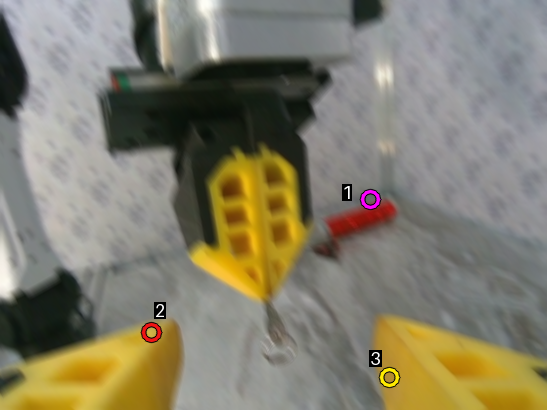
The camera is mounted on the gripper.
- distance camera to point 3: 8 cm
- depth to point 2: 8 cm
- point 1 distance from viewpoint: 96 cm
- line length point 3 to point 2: 6 cm
